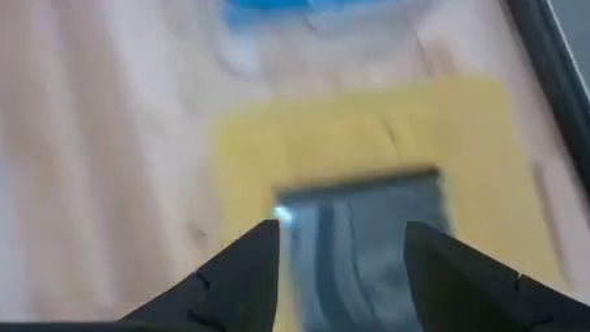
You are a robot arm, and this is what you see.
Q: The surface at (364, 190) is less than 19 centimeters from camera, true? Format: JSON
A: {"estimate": false}
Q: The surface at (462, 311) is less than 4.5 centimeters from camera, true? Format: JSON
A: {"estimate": false}
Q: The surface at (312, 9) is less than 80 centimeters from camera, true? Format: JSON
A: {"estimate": true}
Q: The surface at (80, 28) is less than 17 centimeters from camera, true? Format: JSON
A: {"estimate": false}
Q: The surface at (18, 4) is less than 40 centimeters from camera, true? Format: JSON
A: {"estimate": true}
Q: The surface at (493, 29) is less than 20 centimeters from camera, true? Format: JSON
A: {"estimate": false}
